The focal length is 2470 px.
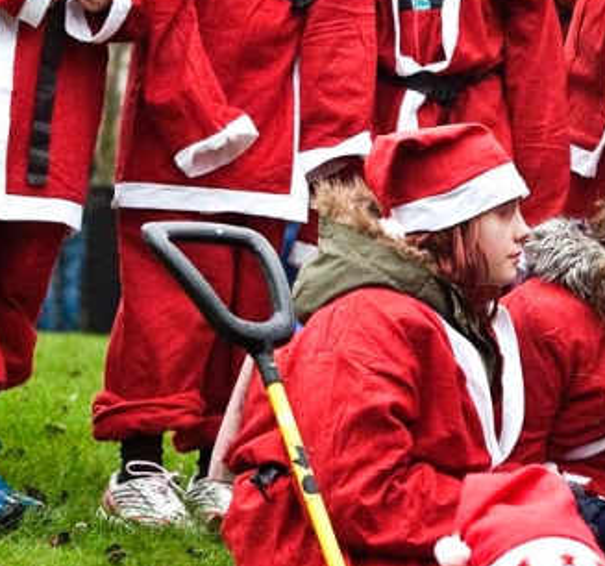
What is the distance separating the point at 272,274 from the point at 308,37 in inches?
53.5

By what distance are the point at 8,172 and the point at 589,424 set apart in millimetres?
1542

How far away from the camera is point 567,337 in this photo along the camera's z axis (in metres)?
5.25

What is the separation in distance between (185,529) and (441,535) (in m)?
1.20

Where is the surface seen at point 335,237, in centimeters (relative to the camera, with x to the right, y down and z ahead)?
(7, -9, 511)

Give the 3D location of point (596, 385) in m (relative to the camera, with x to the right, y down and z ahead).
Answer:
(0.63, 0.22, 5.24)

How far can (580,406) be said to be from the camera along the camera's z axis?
5.27 m

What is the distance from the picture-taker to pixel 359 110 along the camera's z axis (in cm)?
616

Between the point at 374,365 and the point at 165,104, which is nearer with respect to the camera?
the point at 374,365

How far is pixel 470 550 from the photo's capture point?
4.33 meters

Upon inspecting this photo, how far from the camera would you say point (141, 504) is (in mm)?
6009

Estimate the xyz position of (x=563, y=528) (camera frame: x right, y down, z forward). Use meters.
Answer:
(0.45, 0.42, 4.26)

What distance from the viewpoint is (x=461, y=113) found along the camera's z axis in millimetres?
6430

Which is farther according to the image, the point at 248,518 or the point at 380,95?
the point at 380,95

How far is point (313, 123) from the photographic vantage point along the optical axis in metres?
6.16

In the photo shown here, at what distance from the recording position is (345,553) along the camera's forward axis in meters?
4.89

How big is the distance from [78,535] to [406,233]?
4.10ft

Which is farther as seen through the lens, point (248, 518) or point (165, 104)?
point (165, 104)

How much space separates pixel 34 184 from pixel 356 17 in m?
0.93

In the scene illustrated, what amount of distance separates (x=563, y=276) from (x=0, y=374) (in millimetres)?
1476

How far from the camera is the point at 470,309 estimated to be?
508 cm
